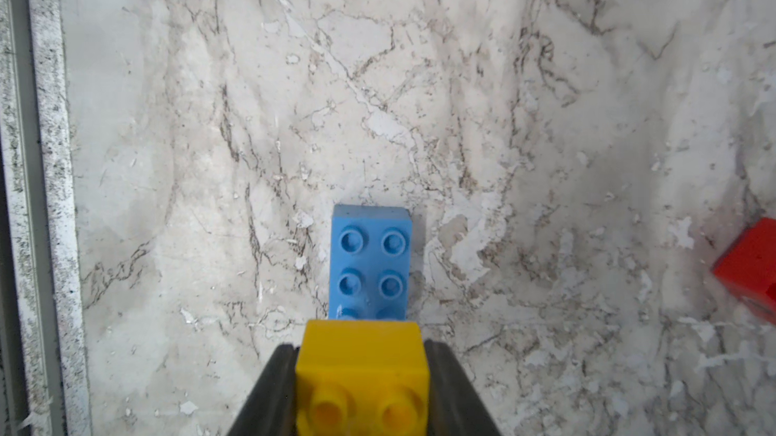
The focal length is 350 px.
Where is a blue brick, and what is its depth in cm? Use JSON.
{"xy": [370, 259], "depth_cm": 13.7}
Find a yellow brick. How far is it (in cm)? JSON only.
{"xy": [363, 376], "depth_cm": 7.4}
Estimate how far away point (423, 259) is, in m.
0.158
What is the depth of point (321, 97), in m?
0.148
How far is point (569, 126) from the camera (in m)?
0.152
